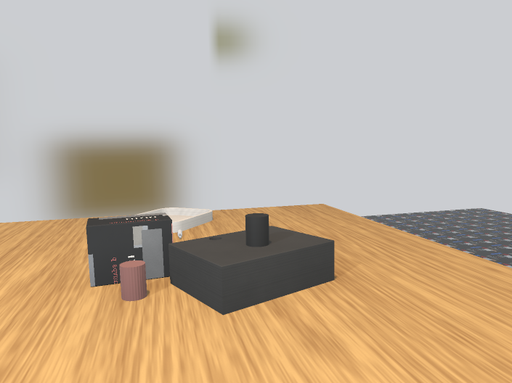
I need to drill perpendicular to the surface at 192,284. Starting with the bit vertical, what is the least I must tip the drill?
about 90°
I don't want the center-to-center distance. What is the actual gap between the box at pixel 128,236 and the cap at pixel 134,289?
about 0.030 meters
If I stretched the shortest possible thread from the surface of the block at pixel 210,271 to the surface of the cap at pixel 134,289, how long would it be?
about 0.028 meters
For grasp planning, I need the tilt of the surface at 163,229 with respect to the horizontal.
about 90°
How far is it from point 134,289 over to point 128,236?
about 0.062 meters
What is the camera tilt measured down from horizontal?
about 7°
